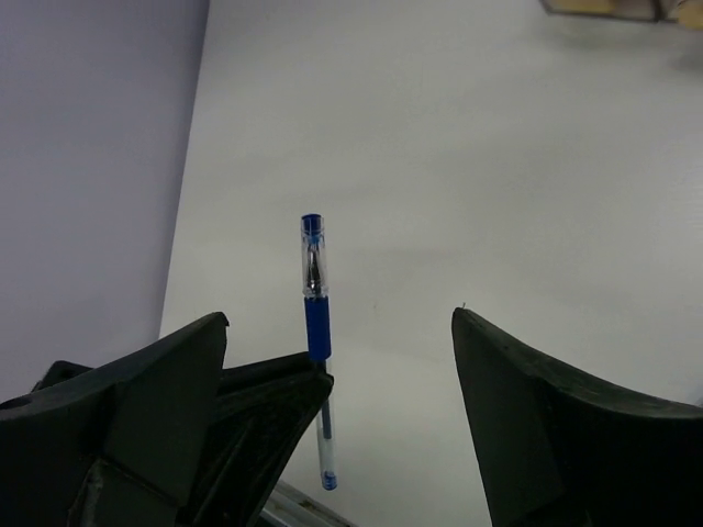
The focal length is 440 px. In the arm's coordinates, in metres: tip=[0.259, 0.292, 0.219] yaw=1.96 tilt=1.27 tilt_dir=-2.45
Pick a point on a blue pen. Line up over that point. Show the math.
Blue pen: pixel (315, 290)
Spot straight below the gripper: (551, 351)
Error right in the picture: about -0.030 m
Error up in the picture: about 0.018 m
Picture right, in the arm's axes = (cos(yaw), sin(yaw)) = (cos(1.96), sin(1.96)) = (-0.379, 0.925)
Picture up, in the arm's axes = (-sin(yaw), cos(yaw)) = (-0.925, -0.379)
Move = error right * picture right + error up * picture up = -0.030 * (-0.379, 0.925) + 0.018 * (-0.925, -0.379) = (-0.005, -0.035) m
Goal = tip + move = (0.259, 0.292) + (-0.005, -0.035) = (0.254, 0.257) m
Length of the move = sqrt((-0.005)^2 + (-0.035)^2) = 0.035 m
Lined up to begin with (within 0.02 m)? 0.035 >= 0.02, so no
